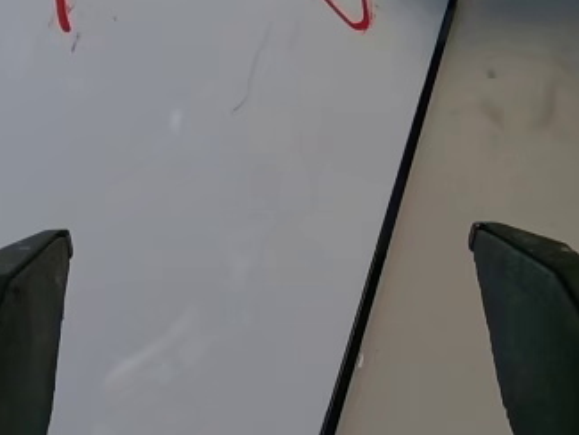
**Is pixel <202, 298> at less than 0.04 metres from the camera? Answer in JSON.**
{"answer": false}

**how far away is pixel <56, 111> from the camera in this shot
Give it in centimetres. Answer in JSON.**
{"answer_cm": 7.4}

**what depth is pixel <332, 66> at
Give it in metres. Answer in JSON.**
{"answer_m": 0.112}

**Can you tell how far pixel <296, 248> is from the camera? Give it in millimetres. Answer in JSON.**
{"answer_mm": 92}

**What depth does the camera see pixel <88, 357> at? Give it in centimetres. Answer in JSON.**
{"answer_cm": 6.7}

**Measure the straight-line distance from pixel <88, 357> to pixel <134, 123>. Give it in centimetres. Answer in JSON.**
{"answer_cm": 2.8}

